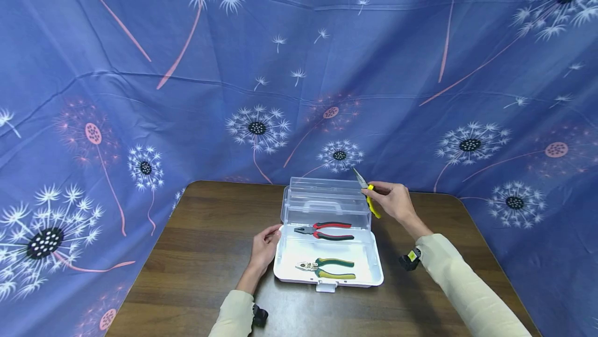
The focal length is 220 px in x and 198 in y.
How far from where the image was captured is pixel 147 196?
0.57 m

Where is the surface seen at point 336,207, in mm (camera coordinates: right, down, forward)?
(151, 147, 751)

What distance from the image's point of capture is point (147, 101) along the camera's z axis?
506 mm

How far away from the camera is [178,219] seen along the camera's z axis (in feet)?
2.33

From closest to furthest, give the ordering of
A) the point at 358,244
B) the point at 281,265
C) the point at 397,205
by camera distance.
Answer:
the point at 397,205
the point at 281,265
the point at 358,244

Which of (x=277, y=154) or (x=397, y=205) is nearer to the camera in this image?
(x=397, y=205)

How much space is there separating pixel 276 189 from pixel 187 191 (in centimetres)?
32.6

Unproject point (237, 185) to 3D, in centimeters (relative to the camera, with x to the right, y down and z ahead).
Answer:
(-21.5, 7.1, 83.2)

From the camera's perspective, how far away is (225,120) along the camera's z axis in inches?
22.70

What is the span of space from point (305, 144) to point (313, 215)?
27.7 centimetres

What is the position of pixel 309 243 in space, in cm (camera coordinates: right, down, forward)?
(4.9, 25.8, 67.9)

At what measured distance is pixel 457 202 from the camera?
2.610 ft

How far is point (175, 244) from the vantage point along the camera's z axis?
645 millimetres

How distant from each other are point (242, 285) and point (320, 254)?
25.2 cm

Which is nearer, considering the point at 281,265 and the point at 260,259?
the point at 260,259

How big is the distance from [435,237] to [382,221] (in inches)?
13.63

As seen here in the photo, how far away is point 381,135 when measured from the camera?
2.043ft

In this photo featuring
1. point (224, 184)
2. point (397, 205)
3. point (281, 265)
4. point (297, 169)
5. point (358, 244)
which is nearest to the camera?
point (397, 205)

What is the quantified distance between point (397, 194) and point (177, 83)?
22.63 inches

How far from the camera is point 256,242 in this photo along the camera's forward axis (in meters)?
0.55

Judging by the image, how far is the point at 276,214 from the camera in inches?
28.56

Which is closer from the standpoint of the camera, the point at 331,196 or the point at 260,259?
the point at 260,259

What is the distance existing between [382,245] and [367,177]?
0.25 meters
